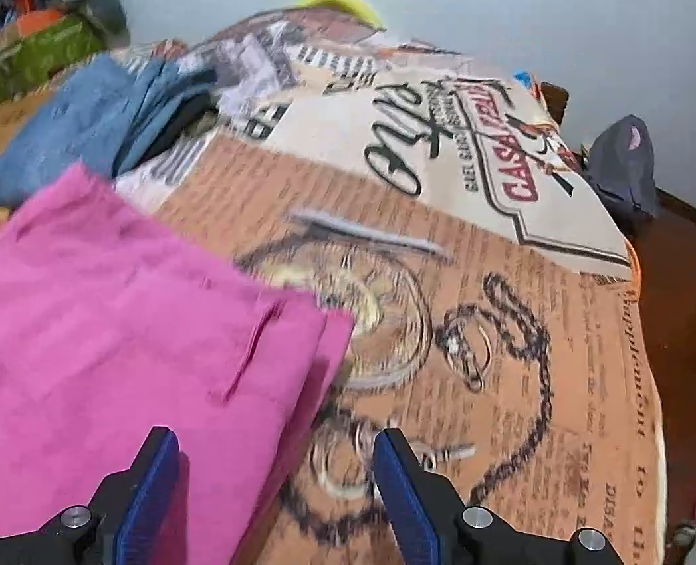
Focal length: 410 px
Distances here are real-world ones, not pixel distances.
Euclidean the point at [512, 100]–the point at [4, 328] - 23.0 in
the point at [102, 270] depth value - 6.8 in
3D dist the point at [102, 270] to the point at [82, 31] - 69.3 in
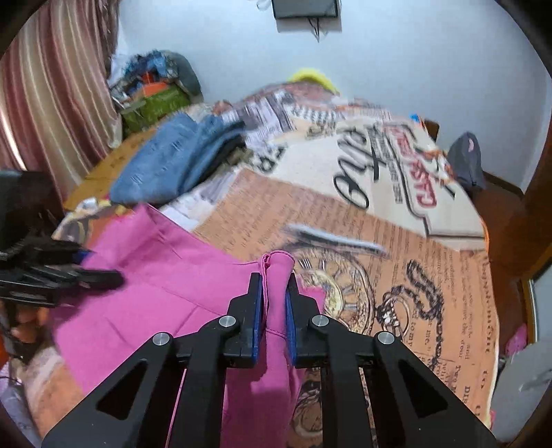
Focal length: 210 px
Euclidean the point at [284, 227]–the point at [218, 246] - 3.1 in
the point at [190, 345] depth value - 2.6 in
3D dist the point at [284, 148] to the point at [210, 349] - 12.2 in
